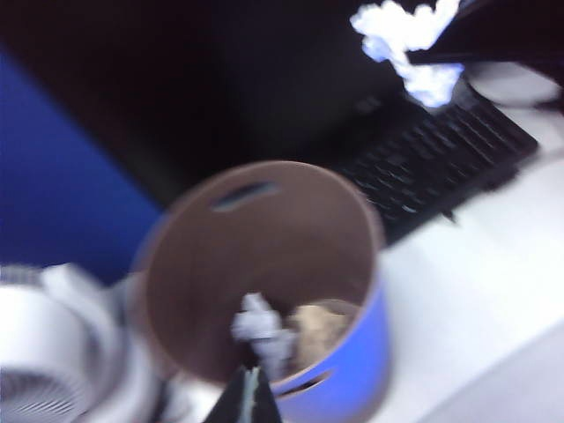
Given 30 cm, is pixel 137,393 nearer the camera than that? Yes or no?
No
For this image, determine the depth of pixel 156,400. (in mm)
582 mm
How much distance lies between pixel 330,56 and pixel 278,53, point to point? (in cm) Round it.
7 cm
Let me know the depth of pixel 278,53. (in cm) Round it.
43 cm
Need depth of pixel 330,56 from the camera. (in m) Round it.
0.46 m
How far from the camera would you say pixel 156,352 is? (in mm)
290 mm
